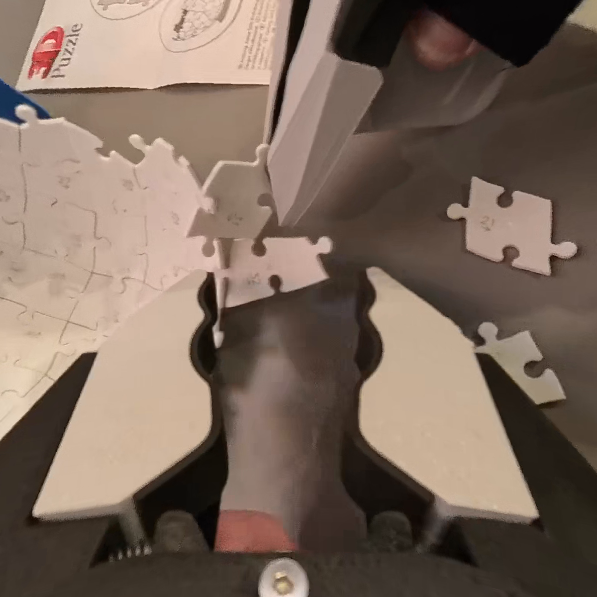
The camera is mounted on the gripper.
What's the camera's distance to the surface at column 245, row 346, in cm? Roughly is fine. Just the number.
17
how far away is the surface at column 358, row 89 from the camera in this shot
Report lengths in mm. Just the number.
96
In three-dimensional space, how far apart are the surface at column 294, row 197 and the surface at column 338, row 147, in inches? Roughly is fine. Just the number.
1
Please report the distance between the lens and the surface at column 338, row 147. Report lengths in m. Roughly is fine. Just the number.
0.11
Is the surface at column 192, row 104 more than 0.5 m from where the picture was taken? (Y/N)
N.
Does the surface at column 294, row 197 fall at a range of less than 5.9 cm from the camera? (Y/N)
N.
